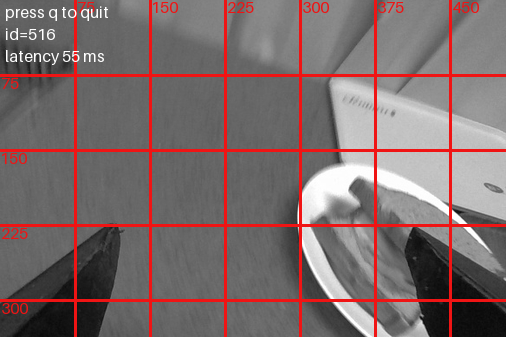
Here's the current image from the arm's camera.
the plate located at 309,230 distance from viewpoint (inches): 13.1
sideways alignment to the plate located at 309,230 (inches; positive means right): 2.7
